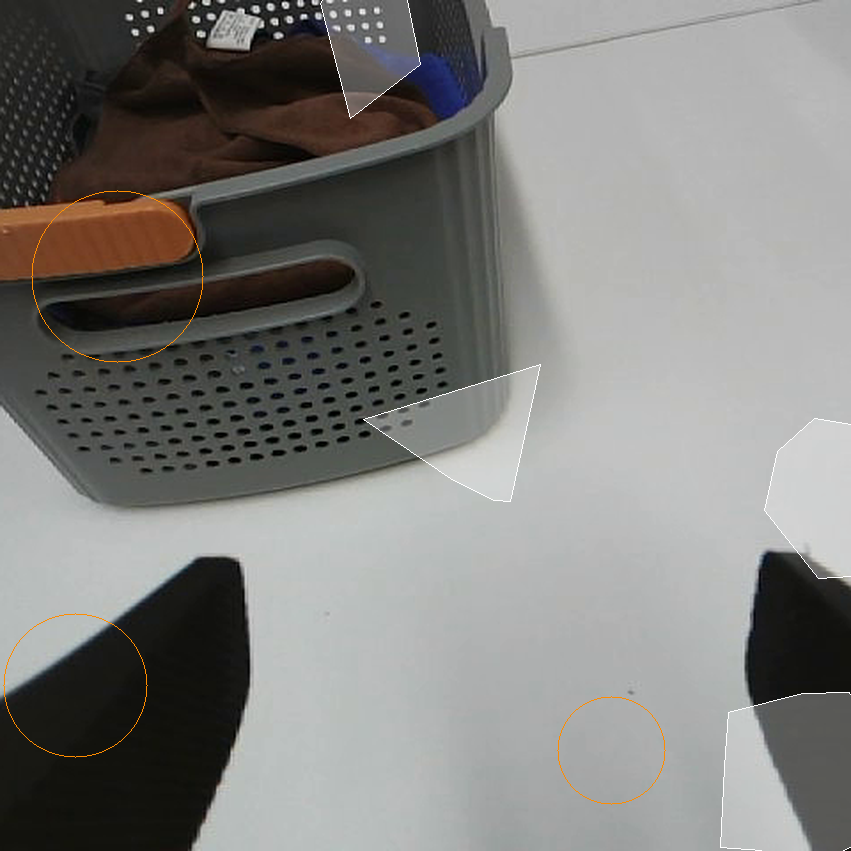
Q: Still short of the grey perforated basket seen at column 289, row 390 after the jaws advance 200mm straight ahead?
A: Yes.
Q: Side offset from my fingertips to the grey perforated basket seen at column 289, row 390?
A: Left 86mm.
